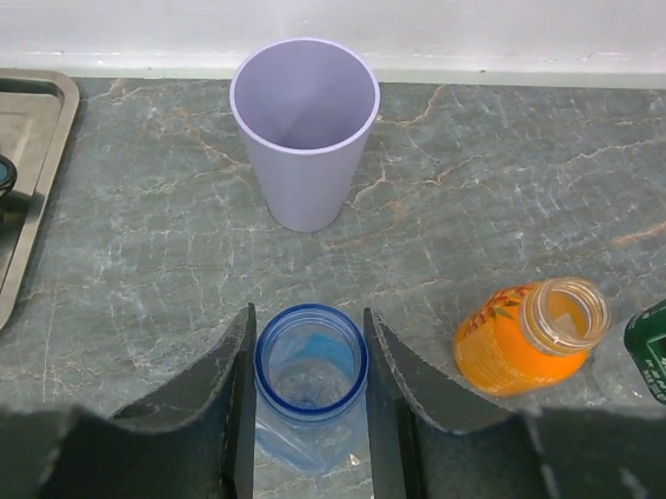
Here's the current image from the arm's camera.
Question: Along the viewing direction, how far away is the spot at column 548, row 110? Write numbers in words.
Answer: Seventeen inches.

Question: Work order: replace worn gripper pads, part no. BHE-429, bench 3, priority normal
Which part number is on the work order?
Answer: BHE-429

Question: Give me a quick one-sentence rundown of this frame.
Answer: A dark two-finger gripper is at a clear, blue-rimmed container on a grey marbled surface, with a lilac cup, an open orange bottle, part of a green object and a metal tray around it.

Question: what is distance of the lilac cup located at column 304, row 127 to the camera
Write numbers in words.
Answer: Thirteen inches.

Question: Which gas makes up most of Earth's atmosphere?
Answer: Nitrogen

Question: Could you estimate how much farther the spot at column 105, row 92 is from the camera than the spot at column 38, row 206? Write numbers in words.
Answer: Two inches.

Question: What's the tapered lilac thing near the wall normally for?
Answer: Holding drinks or small items

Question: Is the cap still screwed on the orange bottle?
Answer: No, its top is open

